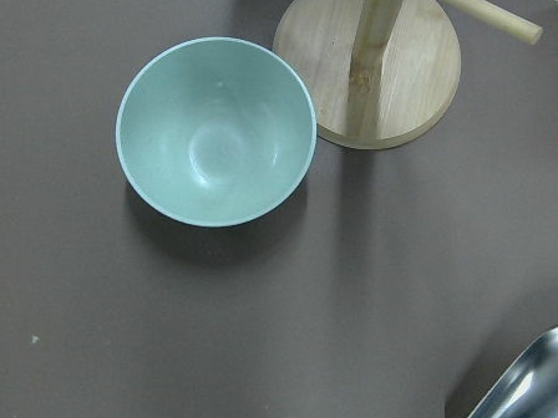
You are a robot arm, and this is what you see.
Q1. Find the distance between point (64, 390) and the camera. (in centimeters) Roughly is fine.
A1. The camera is 42 cm from point (64, 390).

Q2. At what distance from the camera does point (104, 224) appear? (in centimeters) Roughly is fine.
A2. 44 cm from the camera.

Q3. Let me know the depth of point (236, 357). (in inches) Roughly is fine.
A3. It's about 16 in away.

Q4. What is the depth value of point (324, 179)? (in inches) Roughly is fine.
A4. It's roughly 17 in from the lens.

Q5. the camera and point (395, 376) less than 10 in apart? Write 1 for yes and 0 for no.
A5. 0

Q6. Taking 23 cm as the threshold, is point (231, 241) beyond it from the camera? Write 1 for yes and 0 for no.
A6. 1

